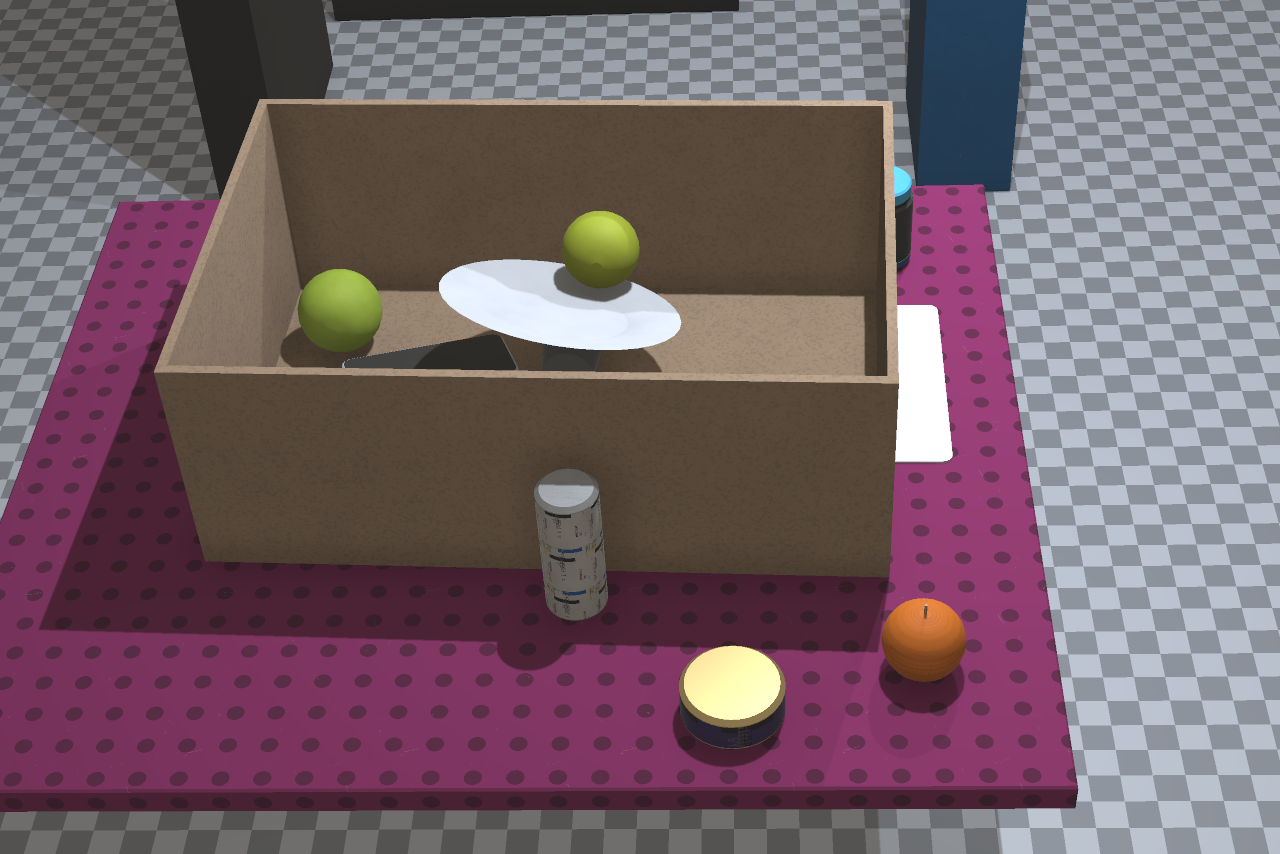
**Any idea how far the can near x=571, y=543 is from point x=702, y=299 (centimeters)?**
45

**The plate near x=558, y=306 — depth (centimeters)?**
191

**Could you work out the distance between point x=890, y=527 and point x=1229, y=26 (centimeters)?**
217

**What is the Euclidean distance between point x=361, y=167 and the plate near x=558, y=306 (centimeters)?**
25

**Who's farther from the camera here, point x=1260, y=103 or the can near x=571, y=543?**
point x=1260, y=103

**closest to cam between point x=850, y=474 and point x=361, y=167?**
point x=850, y=474

